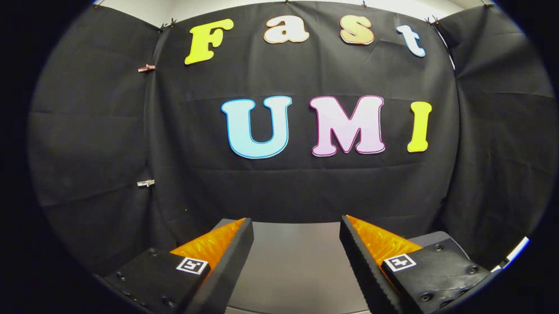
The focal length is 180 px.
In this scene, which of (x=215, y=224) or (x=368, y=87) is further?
(x=215, y=224)

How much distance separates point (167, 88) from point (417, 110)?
3.814ft

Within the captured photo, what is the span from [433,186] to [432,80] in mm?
627

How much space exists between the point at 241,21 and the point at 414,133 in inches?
39.40

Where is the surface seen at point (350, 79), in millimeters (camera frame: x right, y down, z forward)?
(280, -356, 641)

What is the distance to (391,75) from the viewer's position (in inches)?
24.39

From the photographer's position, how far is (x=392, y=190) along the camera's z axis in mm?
701

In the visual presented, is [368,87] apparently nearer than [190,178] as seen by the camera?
Yes

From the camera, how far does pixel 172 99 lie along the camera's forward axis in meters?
0.696

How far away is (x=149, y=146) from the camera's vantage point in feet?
2.424

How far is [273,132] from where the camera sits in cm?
69.8

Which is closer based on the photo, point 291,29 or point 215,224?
point 291,29

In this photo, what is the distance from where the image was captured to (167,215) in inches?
31.29

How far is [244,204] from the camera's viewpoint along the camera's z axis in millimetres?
756

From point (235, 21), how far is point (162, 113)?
0.603 meters

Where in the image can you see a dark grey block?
(439, 240)

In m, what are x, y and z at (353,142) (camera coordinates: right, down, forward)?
(0.291, -0.063, 0.683)

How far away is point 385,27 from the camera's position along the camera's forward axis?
56.9cm
